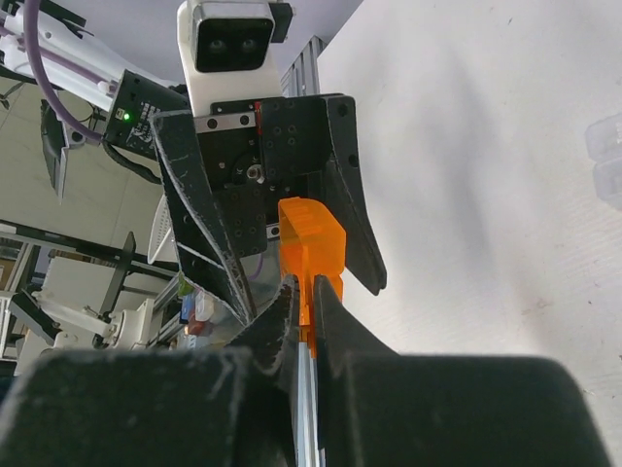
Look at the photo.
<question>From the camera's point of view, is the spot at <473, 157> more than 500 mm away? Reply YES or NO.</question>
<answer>NO</answer>
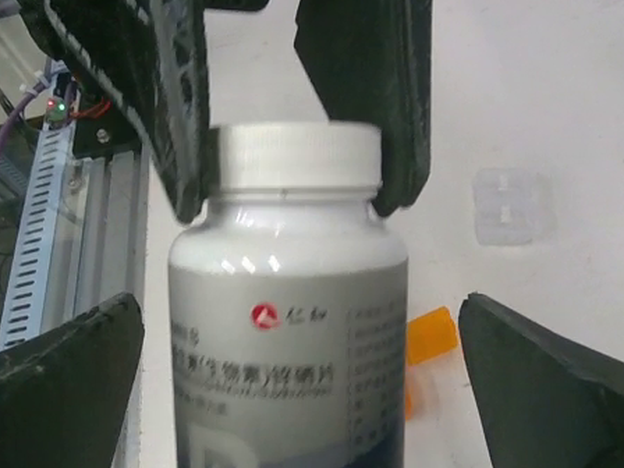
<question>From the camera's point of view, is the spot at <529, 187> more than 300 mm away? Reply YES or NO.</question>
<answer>YES</answer>
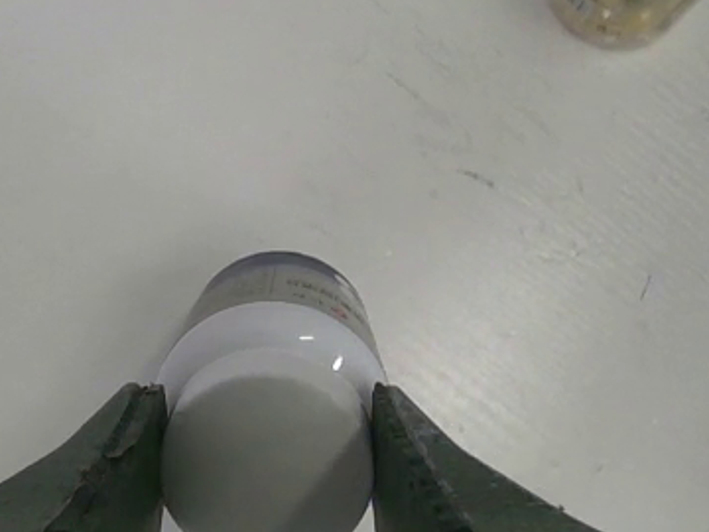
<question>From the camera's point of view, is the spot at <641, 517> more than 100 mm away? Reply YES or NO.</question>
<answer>YES</answer>
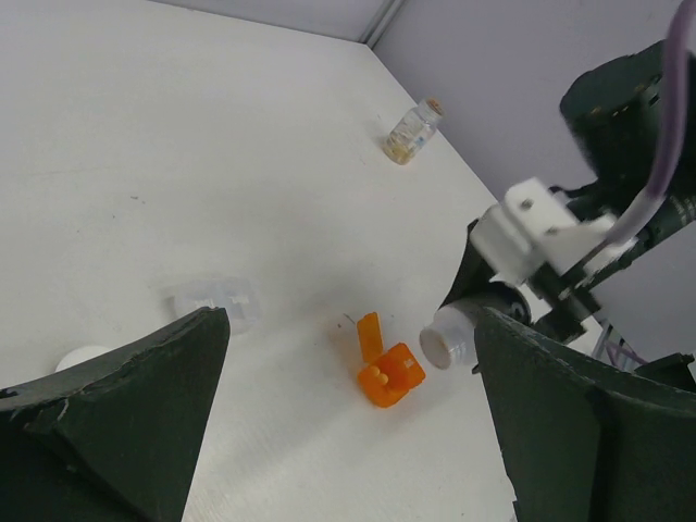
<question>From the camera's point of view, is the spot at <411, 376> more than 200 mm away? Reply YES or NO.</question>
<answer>YES</answer>
